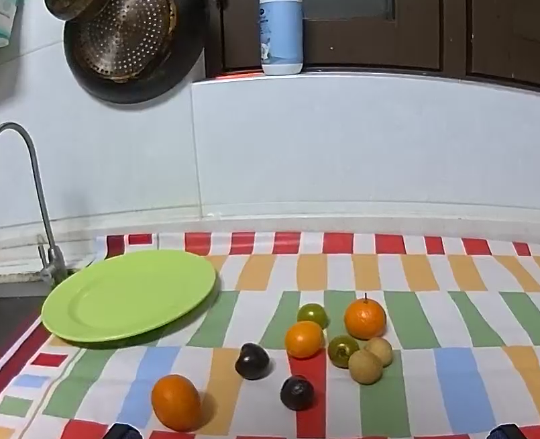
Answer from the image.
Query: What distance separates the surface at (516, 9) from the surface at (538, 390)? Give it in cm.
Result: 59.8cm
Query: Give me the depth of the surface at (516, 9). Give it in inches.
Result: 21.2in
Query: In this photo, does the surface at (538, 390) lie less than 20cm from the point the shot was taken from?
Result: no
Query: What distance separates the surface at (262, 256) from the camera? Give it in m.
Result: 0.585m
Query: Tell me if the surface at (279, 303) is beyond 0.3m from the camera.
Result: yes
